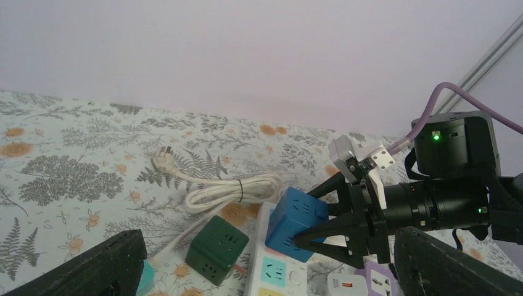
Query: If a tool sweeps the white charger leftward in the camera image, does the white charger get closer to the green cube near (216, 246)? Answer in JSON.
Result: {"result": "yes"}
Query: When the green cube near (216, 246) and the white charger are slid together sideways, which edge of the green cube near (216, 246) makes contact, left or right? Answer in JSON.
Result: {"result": "right"}
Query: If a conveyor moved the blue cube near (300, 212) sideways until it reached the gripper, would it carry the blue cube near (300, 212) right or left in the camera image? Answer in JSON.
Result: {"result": "left"}
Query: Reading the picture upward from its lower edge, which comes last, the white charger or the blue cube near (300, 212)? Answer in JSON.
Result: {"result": "the blue cube"}
